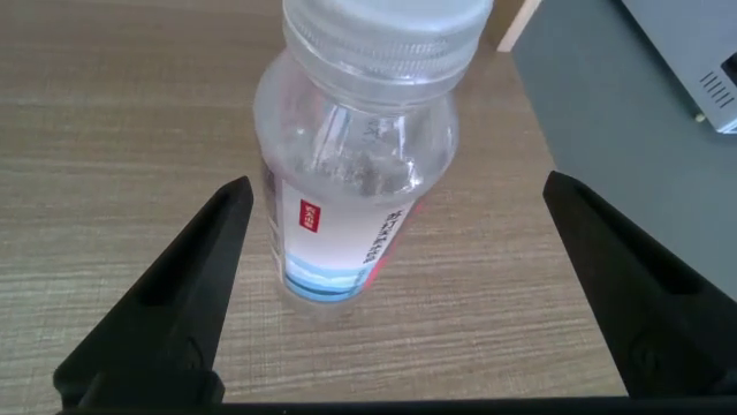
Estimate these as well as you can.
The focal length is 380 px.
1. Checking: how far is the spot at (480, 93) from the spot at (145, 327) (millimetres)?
roughly 317 millimetres
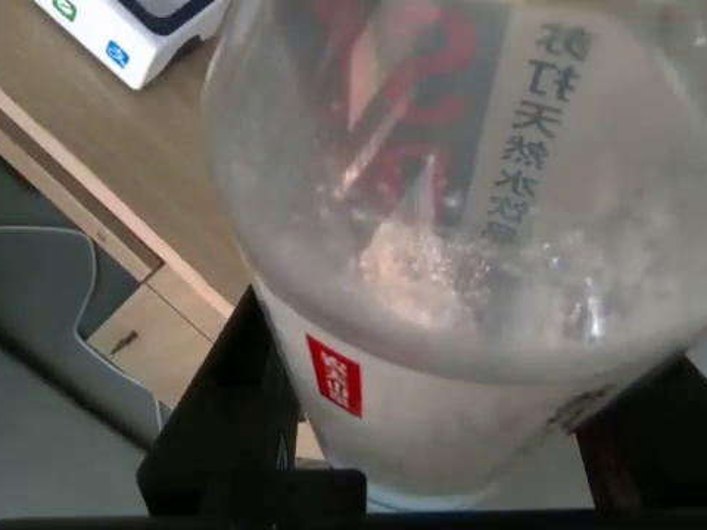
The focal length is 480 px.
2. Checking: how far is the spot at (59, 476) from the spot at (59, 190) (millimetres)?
roughly 693 millimetres
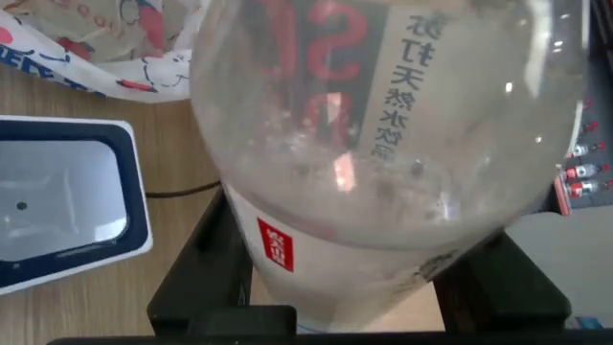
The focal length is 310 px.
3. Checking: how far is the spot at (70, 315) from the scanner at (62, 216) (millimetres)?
roughly 90 millimetres
